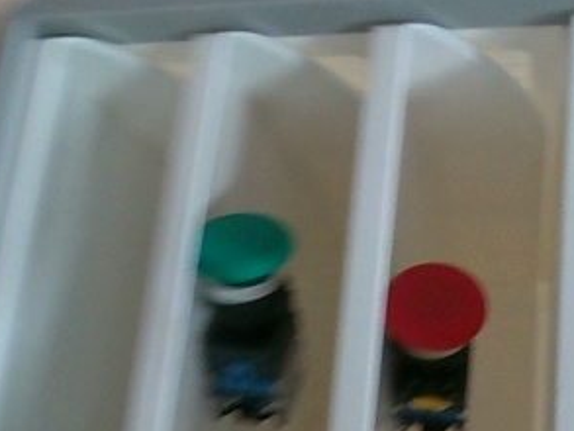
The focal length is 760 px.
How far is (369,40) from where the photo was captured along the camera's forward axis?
0.284m

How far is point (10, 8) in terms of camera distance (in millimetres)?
311

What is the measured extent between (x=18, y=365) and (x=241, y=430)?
0.284 ft

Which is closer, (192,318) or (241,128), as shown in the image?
(192,318)

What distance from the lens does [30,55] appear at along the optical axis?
30.2cm

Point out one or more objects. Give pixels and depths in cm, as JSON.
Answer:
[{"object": "red button", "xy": [431, 314], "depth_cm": 26.2}, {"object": "green-capped button", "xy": [245, 253], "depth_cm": 26.4}]

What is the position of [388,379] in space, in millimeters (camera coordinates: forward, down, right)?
(274, 60, 38)

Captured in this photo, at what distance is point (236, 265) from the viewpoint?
0.854 ft

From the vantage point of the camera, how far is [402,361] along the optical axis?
27.8cm

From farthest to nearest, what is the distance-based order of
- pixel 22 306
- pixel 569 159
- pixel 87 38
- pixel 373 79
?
pixel 87 38, pixel 22 306, pixel 373 79, pixel 569 159

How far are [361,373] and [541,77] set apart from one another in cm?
13.6

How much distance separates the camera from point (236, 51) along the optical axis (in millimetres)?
287

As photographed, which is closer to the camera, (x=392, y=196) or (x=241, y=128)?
(x=392, y=196)

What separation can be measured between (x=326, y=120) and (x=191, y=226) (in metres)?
0.089

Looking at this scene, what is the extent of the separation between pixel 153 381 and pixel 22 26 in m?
0.147

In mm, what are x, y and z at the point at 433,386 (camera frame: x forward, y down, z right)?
(279, 65, 56)

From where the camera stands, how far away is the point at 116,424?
338mm

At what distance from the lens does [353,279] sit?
9.40 inches
